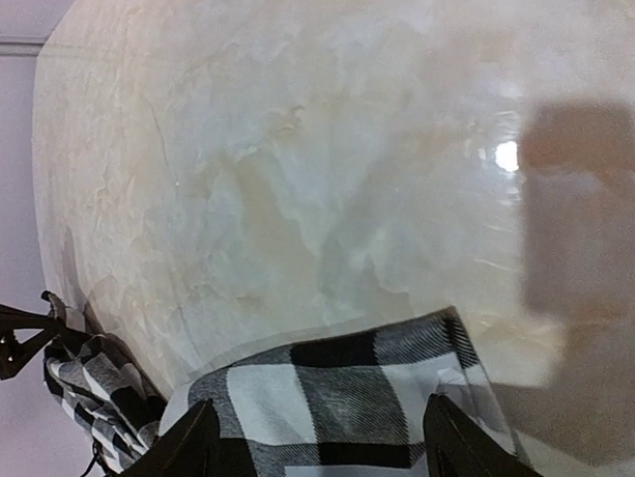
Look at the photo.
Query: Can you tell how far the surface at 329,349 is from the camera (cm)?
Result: 12.1 cm
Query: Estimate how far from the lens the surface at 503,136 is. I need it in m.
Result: 0.080 m
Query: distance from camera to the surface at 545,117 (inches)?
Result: 2.9 in
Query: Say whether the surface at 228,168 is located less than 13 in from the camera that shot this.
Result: Yep
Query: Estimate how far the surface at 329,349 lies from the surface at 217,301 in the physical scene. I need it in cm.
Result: 6.8 cm
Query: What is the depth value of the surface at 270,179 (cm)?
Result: 13.0 cm
